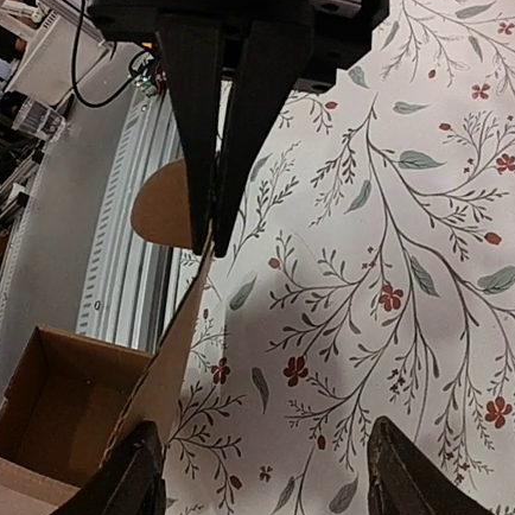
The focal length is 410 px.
[request] am i left of the cardboard at column 80, row 393
[reply] no
[request] How far should the end effector advance along its axis to be level with the cardboard at column 80, row 393 (cm)? Leave out the unit.
[reply] 12.9
